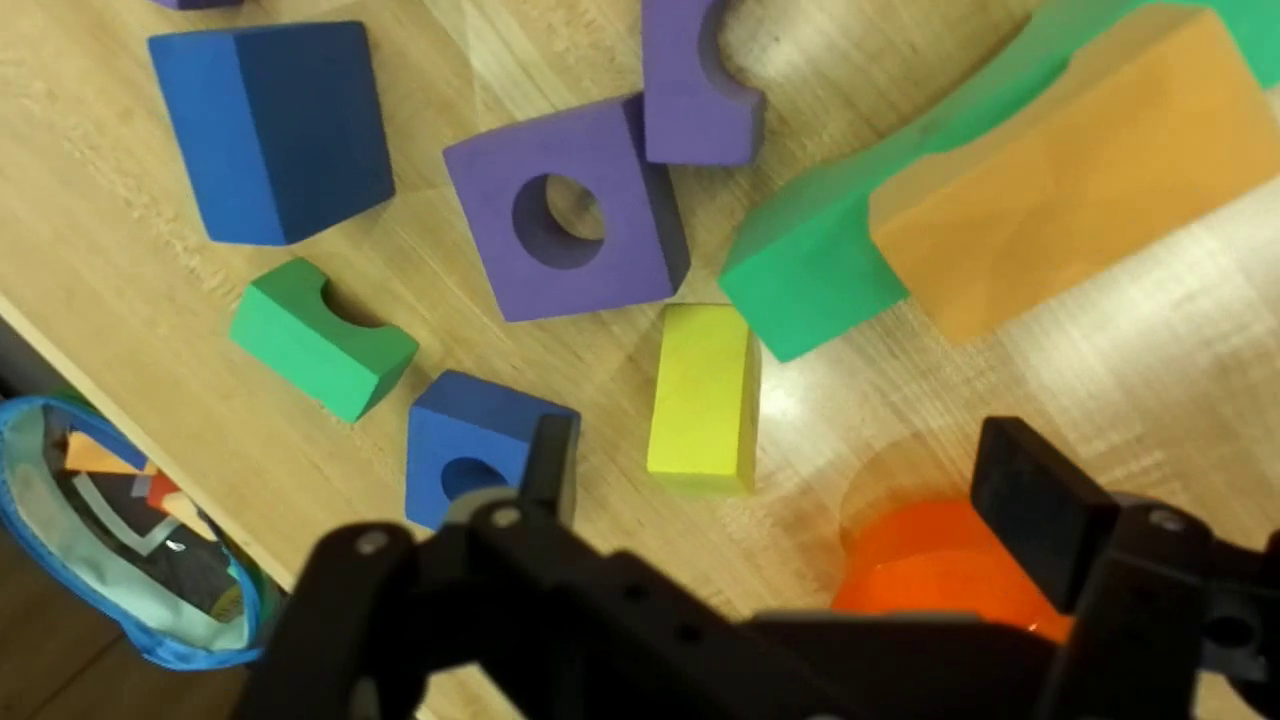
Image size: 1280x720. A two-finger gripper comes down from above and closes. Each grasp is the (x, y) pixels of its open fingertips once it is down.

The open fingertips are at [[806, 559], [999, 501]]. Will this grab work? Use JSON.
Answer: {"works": true}

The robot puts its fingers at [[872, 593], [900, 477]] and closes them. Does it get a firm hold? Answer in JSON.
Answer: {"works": true}

